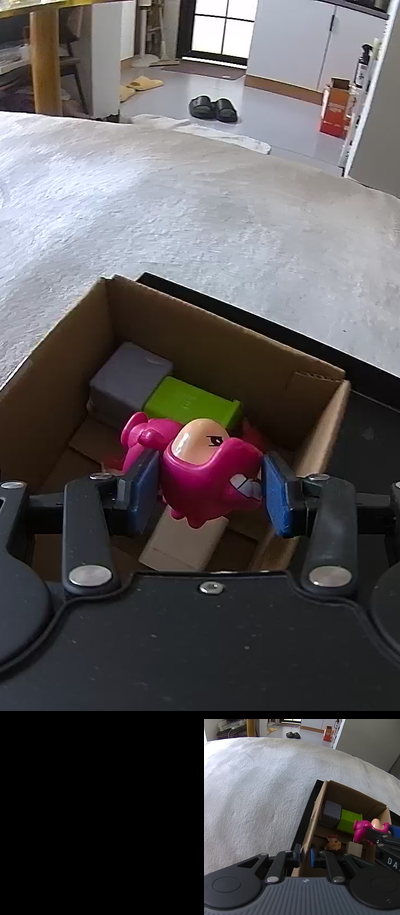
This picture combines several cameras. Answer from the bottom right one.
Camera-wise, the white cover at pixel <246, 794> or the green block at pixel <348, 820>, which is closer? green block
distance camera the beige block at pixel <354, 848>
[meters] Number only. 0.206
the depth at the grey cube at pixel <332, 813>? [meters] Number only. 0.215
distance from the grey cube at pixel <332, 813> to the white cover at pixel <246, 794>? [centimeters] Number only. 22.6
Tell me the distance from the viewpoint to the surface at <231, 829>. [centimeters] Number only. 22.4
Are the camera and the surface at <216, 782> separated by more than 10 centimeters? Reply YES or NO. YES
